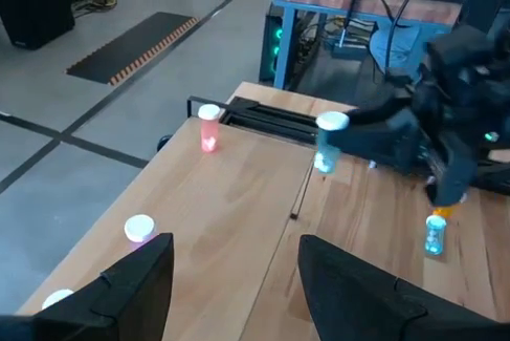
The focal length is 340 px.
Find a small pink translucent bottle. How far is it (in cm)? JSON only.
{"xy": [207, 111], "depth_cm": 44.3}
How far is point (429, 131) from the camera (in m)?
0.32
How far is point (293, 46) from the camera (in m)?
1.72
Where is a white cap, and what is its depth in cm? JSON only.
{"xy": [331, 120], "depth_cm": 33.4}
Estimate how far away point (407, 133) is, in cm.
32.5
